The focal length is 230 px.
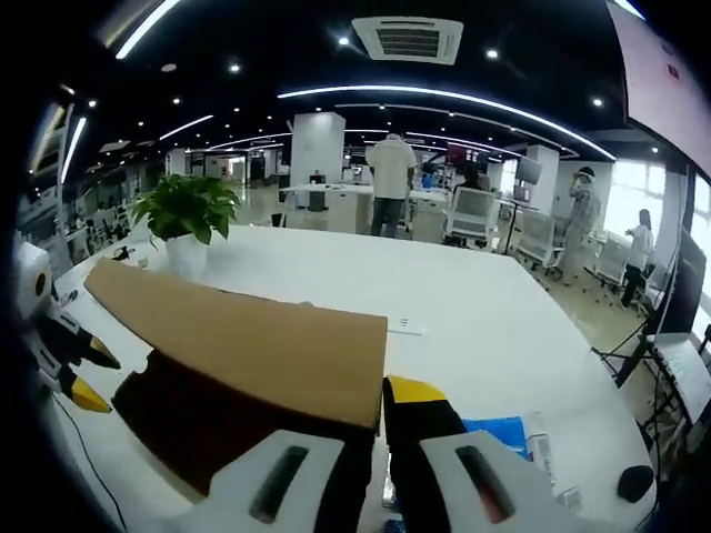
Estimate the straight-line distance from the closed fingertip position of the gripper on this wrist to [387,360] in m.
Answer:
0.256

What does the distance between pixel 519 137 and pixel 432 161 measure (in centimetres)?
259.6

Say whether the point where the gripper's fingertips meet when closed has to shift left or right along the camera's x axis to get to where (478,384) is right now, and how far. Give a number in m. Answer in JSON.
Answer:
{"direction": "right", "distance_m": 0.156}

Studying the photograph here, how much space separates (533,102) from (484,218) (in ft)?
8.640

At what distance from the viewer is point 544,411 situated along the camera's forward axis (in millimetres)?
246

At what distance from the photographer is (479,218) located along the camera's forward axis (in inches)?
90.88

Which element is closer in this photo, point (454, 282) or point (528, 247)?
point (454, 282)

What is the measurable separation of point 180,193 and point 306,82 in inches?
153.81

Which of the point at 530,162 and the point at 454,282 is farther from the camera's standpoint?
the point at 530,162

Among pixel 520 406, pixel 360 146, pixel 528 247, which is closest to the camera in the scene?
pixel 520 406

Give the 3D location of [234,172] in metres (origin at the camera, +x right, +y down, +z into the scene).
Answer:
(-3.821, -2.733, 5.255)

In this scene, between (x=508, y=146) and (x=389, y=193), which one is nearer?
(x=389, y=193)

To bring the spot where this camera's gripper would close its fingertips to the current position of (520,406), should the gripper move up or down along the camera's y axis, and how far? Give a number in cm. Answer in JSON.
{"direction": "down", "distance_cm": 15.4}

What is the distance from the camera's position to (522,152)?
510.7cm

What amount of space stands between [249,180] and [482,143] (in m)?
6.596

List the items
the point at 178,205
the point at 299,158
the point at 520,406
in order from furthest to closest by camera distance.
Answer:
the point at 299,158, the point at 178,205, the point at 520,406

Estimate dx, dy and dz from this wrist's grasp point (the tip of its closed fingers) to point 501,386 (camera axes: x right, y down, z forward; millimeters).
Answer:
(198, 133, 180)

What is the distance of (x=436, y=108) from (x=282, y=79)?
3196 mm

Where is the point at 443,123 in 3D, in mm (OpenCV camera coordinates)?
(1858, -3890, 5101)

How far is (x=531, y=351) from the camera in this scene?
380 mm

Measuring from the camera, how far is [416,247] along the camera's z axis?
922 millimetres

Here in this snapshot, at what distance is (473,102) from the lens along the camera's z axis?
3.382 metres

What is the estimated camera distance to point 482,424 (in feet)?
0.648

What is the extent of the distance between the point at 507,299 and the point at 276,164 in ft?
20.923

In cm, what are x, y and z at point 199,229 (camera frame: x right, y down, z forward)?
(-48.3, -11.7, 51.3)

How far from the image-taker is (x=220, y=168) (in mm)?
5101

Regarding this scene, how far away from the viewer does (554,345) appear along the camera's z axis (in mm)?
390
